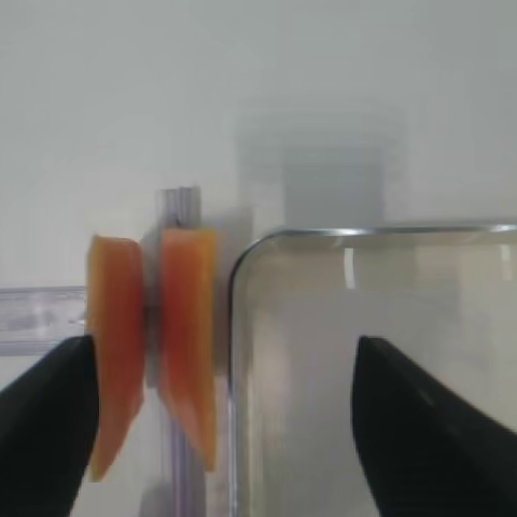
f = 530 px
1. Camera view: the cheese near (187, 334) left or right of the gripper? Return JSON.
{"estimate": "left"}
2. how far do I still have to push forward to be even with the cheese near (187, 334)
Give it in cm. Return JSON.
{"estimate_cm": 6.9}
